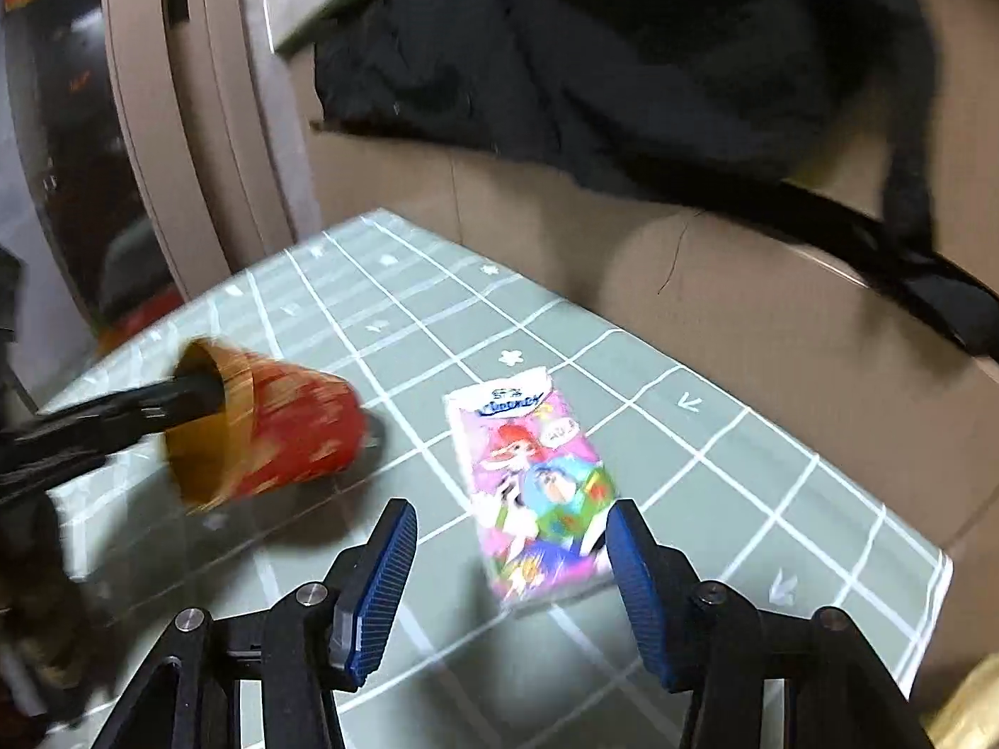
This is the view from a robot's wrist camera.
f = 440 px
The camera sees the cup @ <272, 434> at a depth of 15.1 cm.
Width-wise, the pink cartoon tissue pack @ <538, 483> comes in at 5.5 cm.
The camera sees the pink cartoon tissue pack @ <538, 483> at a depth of 16.6 cm.
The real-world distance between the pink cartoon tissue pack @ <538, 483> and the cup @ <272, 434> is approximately 10.6 cm.
